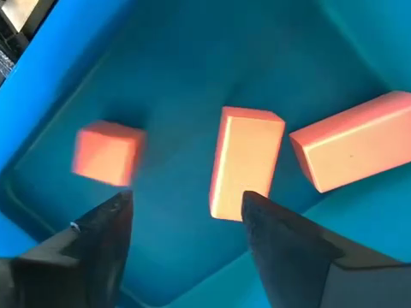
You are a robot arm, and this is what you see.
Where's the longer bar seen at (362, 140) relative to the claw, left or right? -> Right.
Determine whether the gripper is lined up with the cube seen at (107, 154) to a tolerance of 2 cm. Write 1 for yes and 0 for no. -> 0
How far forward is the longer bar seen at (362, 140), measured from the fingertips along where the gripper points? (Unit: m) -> ~0.038 m.
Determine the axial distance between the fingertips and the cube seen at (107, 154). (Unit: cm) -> ~5.1 cm.
